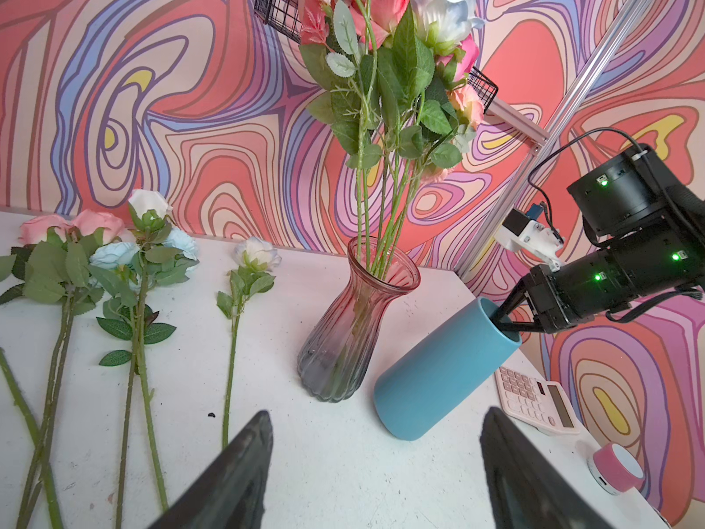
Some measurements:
Operator: Distance of the surface at column 376, row 484 relative to the surface at column 365, row 83 (centimetres)? Digits only.
Robot: 43.6
Operator: depth of the surface at column 365, row 83
(Unit: centimetres) Digits only.
Robot: 29.9
Operator: Out of the surface at column 215, row 299 and the surface at column 367, row 52, which is closer in?
Robot: surface at column 367, row 52
Operator: Could you work out the distance between the surface at column 367, row 52 and the surface at column 25, row 501 (centimetres)? Digits only.
Robot: 47.6
Operator: which one is more distant the surface at column 25, row 501 or the surface at column 441, row 496
Robot: surface at column 441, row 496
